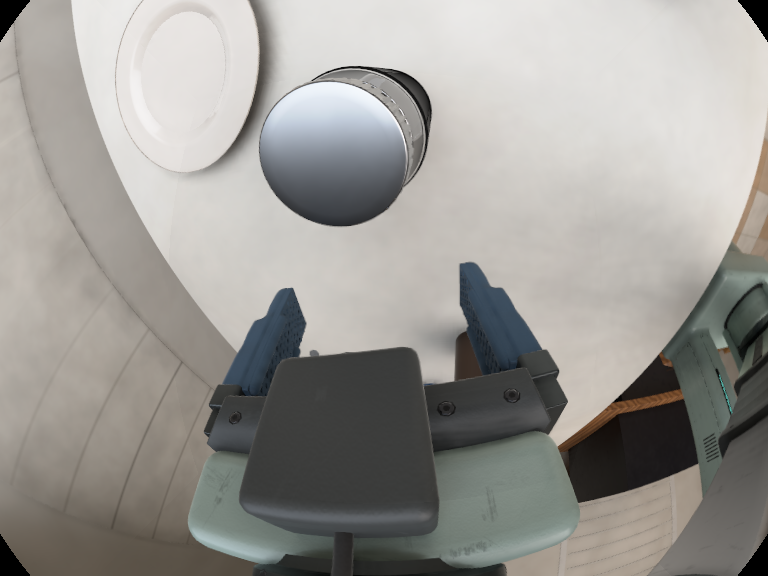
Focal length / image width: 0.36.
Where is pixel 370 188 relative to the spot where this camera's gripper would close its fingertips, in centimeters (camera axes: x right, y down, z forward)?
(-0.1, -4.1, -6.2)

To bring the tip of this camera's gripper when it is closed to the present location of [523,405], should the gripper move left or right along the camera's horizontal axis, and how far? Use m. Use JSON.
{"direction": "right", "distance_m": 0.039}

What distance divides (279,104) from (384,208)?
0.184 ft

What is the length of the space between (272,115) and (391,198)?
0.180ft

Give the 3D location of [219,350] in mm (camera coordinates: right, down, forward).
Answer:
(-551, 209, 792)

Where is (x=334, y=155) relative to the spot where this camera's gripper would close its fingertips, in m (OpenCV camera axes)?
(-0.014, -0.052, -0.069)

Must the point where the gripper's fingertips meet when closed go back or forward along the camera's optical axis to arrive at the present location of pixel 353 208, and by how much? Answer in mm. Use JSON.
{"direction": "back", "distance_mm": 55}

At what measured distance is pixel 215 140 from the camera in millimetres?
198

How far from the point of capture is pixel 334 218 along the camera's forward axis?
0.355 ft

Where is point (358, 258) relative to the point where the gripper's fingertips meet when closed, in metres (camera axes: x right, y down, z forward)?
(-0.024, -0.036, 0.134)

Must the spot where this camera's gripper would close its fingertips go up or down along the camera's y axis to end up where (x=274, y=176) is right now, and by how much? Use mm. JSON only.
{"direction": "up", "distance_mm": 49}

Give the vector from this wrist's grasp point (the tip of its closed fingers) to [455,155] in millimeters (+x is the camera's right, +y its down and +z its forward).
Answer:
(61, -111, 39)

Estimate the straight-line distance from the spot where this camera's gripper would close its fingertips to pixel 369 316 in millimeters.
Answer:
203

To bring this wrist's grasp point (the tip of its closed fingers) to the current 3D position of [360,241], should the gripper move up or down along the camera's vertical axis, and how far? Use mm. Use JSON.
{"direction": "up", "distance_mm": 52}

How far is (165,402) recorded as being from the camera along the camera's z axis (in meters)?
0.547

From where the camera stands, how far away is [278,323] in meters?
0.125

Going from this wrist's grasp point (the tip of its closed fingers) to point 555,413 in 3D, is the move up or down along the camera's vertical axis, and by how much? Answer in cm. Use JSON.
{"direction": "down", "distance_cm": 3.5}

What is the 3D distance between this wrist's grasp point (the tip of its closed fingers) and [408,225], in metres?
0.117

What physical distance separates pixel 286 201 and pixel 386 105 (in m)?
0.056

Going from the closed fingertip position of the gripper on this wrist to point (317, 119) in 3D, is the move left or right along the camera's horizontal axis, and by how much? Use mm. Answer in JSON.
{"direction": "left", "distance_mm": 19}
